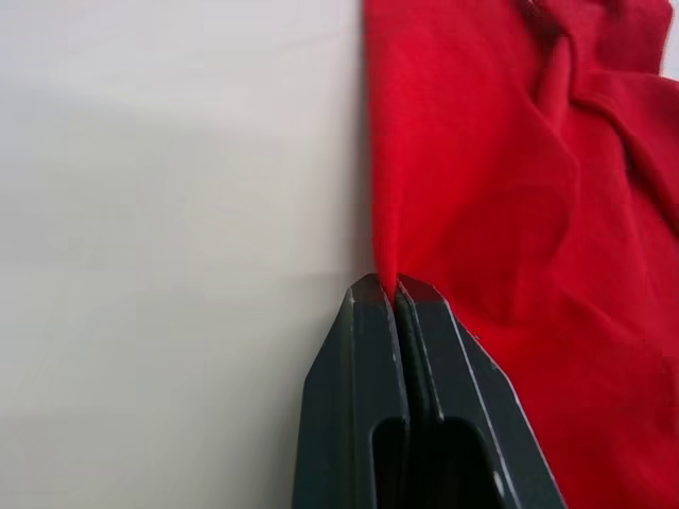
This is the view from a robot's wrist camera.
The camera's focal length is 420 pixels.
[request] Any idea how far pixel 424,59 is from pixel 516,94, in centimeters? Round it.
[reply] 3 centimeters
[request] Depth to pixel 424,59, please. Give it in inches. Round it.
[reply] 5 inches
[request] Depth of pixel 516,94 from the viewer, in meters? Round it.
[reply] 0.14 meters
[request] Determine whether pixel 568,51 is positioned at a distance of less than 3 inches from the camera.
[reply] no
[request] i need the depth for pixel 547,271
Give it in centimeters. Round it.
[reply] 10 centimeters
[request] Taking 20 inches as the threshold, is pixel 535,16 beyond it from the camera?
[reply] no
